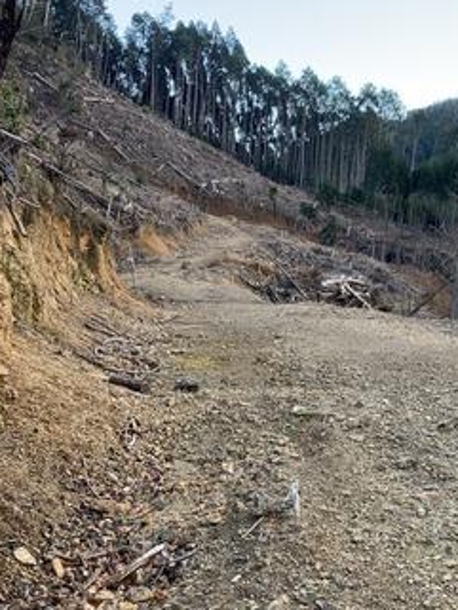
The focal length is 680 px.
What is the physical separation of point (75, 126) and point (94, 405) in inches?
310

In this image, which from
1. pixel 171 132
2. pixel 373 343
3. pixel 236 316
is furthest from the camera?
pixel 171 132

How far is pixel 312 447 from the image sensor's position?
4889 mm

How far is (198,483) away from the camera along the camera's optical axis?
433 centimetres

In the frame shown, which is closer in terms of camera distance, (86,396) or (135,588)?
(135,588)

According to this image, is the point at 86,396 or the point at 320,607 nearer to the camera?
the point at 320,607

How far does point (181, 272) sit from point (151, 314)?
6541 millimetres

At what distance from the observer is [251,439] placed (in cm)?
502

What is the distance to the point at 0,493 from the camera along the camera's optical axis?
3527 mm

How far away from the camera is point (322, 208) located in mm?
42883

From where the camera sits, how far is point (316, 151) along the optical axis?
59730mm

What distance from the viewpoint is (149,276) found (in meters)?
14.8

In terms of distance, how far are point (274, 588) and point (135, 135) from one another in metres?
36.2

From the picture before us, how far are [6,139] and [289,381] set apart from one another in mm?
3501

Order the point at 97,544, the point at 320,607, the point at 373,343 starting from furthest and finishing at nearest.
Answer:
1. the point at 373,343
2. the point at 97,544
3. the point at 320,607

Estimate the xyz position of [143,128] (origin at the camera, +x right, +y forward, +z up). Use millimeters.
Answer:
(-4868, 39504, 10042)

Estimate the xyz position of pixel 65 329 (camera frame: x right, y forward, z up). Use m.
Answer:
(-1.56, 6.53, -0.24)

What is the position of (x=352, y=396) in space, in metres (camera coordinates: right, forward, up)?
(1.11, 6.08, -0.82)

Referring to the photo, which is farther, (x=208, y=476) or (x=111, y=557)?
(x=208, y=476)

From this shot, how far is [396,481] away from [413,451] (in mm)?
578

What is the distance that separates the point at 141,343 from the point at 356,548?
175 inches

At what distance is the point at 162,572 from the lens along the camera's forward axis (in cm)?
337

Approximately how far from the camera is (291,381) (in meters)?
6.50
